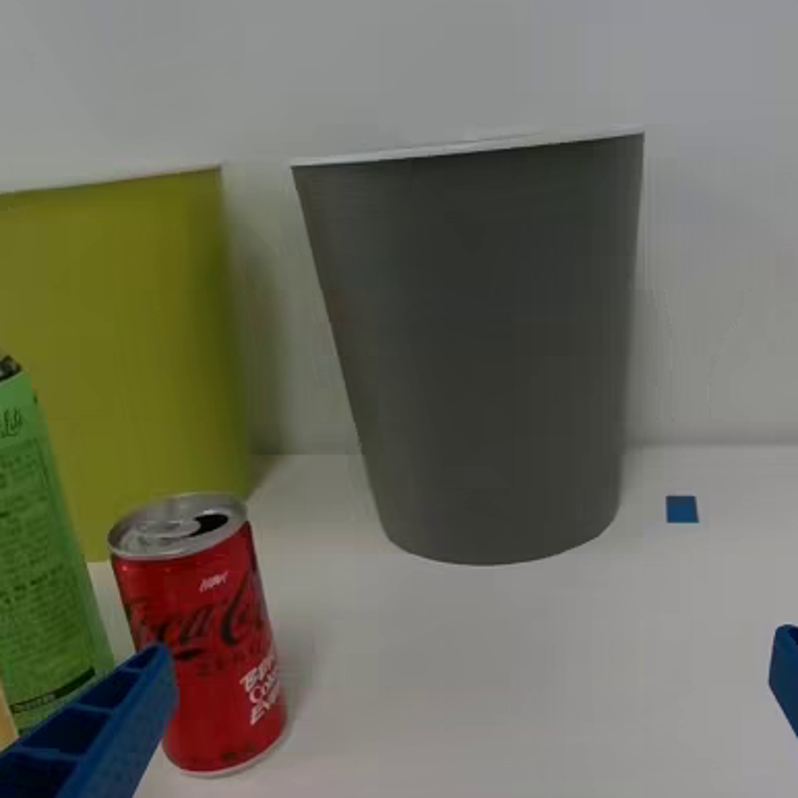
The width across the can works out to 5.1 centimetres.
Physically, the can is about 11.3 centimetres in length.
